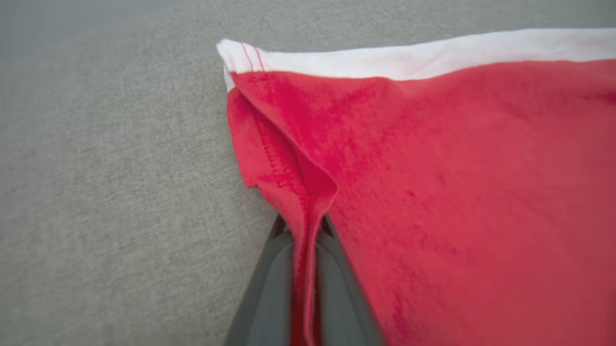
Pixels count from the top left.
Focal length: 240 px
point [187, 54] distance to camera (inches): 5.2
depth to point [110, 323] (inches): 3.1
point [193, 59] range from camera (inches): 5.2
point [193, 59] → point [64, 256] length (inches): 4.5
